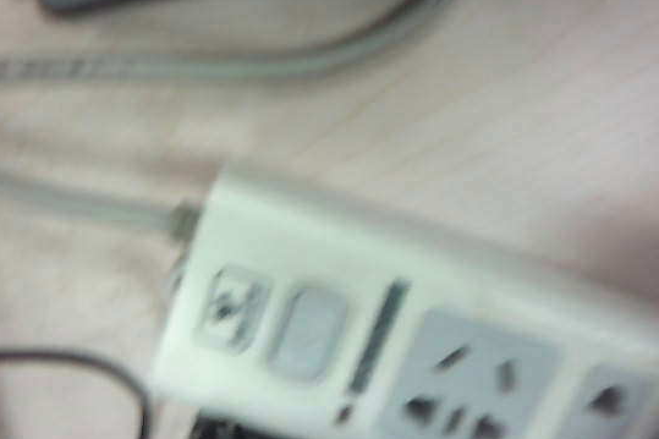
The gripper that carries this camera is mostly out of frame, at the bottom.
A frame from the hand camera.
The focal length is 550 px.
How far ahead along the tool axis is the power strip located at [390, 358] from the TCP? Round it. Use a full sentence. In the pointing direction, the distance still to close between the jaws and the power strip located at [390, 358] is 3 centimetres.
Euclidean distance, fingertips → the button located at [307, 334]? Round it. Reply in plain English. Straight-line range from the fingertips to the button located at [307, 334]: 4 centimetres.
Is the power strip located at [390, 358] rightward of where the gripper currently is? yes
